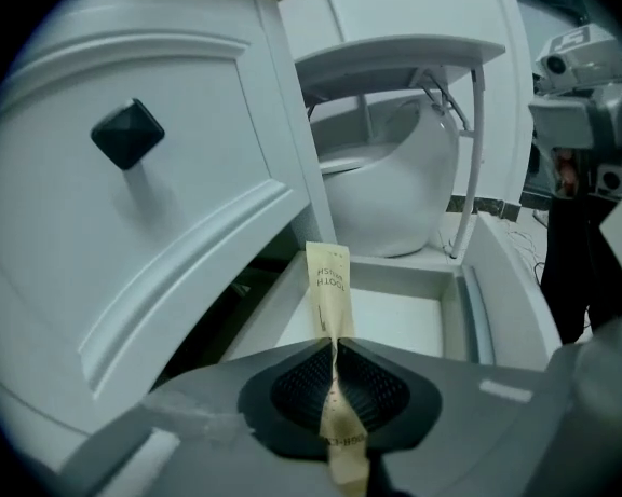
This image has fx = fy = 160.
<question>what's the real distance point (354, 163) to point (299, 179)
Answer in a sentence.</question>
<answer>A straight line from point (354, 163) to point (299, 179) would be 365 millimetres long.</answer>
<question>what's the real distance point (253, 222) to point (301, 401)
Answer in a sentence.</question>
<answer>A straight line from point (253, 222) to point (301, 401) would be 120 millimetres long.</answer>
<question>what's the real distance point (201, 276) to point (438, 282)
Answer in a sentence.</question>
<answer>A straight line from point (201, 276) to point (438, 282) would be 245 millimetres long.</answer>
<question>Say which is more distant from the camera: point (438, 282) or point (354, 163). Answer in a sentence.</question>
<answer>Of point (438, 282) and point (354, 163), the one farther from the camera is point (354, 163).</answer>
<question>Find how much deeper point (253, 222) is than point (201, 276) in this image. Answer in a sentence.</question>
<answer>How much farther point (253, 222) is than point (201, 276) from the camera: 32 millimetres.</answer>
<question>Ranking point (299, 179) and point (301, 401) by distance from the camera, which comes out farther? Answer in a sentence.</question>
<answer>Comparing point (299, 179) with point (301, 401), the object at greater depth is point (299, 179).</answer>
